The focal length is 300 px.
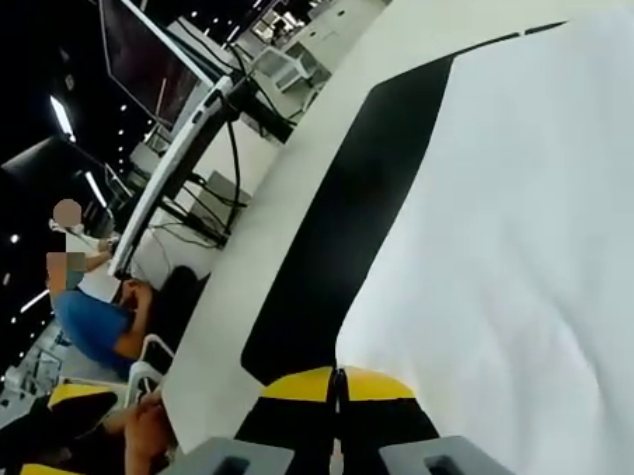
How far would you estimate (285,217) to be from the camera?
28.8 cm

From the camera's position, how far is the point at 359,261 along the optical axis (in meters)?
0.175

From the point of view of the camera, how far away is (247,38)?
4.387 m

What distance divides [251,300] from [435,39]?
35.1cm

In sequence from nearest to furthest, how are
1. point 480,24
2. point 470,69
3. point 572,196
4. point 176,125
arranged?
point 572,196 < point 470,69 < point 480,24 < point 176,125

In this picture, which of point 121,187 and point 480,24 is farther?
point 121,187

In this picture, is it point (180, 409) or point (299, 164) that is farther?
point (299, 164)

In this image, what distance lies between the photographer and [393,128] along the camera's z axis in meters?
0.230

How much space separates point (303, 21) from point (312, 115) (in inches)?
176.92

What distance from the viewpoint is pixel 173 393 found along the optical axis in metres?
0.285

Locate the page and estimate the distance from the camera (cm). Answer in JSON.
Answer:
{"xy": [544, 251], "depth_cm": 8.9}

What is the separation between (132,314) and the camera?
1.106m

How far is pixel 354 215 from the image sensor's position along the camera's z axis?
20.4 centimetres

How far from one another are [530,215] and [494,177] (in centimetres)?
3.3

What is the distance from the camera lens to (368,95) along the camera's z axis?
30.9cm

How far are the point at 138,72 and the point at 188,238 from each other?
4.330ft

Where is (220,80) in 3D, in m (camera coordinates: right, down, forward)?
(-0.113, -0.182, 0.297)

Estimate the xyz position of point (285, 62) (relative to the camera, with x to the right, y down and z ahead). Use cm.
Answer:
(-33.8, -177.0, 260.9)
